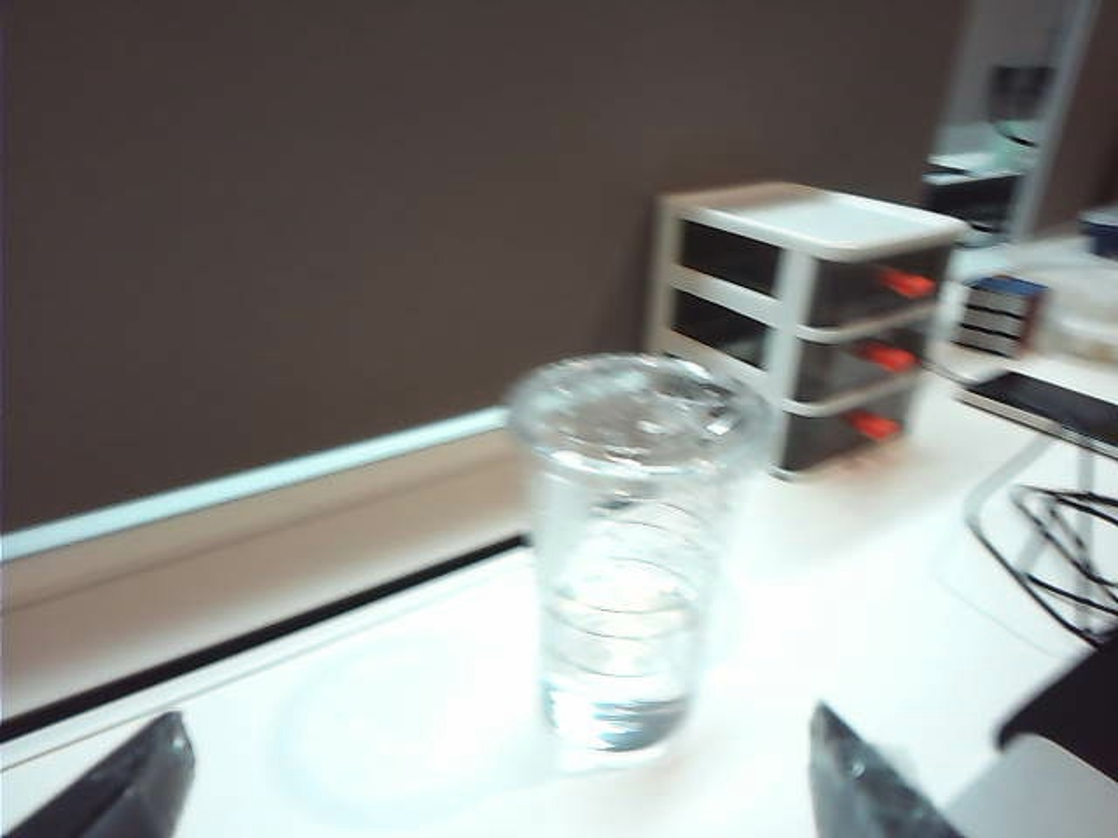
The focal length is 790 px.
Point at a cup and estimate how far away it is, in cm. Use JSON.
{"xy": [638, 444], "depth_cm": 26.2}
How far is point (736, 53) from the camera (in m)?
0.55
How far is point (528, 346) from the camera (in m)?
0.56
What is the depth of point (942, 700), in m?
0.35
